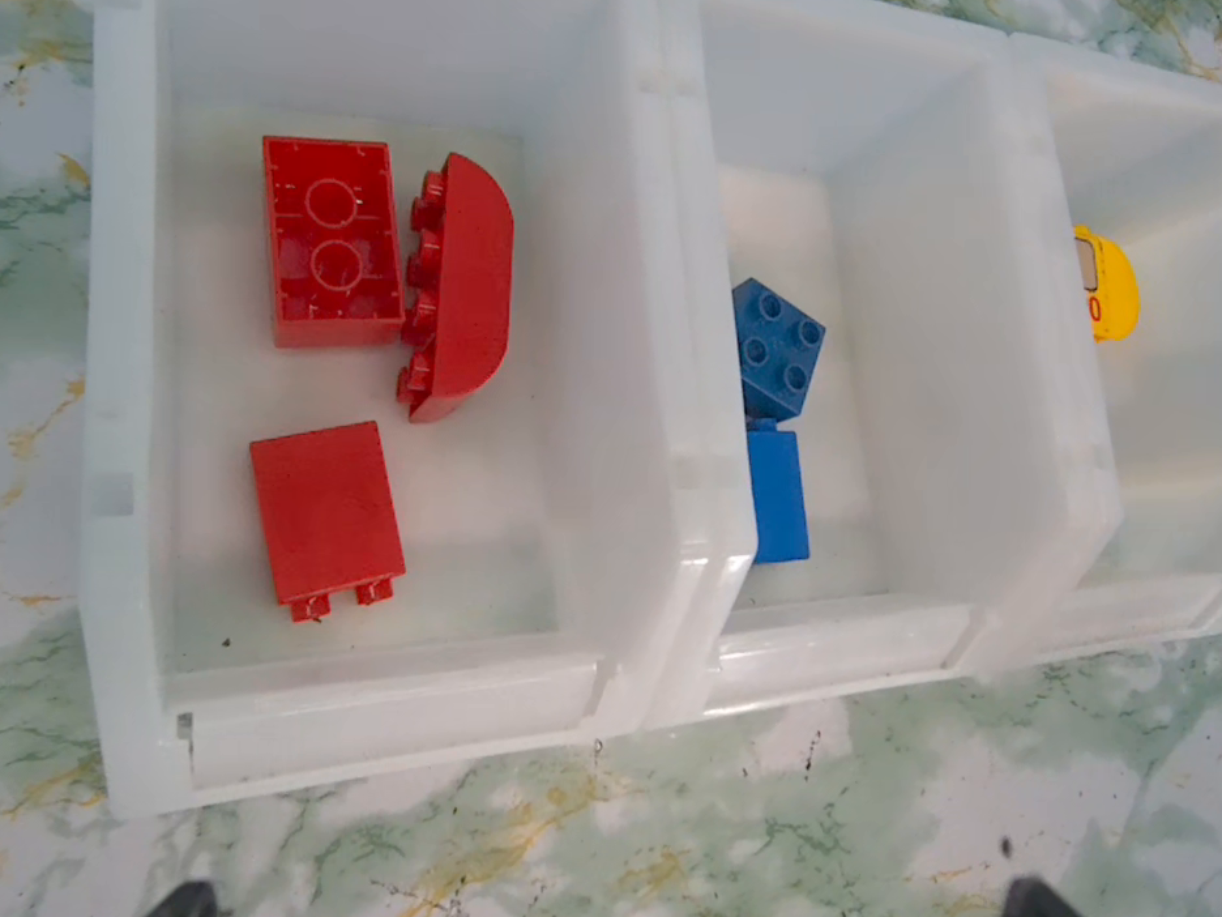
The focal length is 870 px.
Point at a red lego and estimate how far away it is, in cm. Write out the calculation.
Position in the image: (460, 269)
Edges: (449, 411), (466, 159)
Size in the image = sqrt((466 - 449)**2 + (411 - 159)**2) = 253 px
Real size ~ 6.4 cm
Depth = focal length * real size / size in the image = 870 * 6.4 / 253 = 22.0 cm
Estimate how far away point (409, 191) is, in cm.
26.3
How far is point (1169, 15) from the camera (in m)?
0.45
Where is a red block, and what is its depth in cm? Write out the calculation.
Position in the image: (320, 487)
Edges: (312, 433), (342, 590)
Size in the image = sqrt((342 - 312)**2 + (590 - 433)**2) = 160 px
Real size ~ 3.8 cm
Depth = focal length * real size / size in the image = 870 * 3.8 / 160 = 20.7 cm
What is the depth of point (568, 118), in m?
0.24
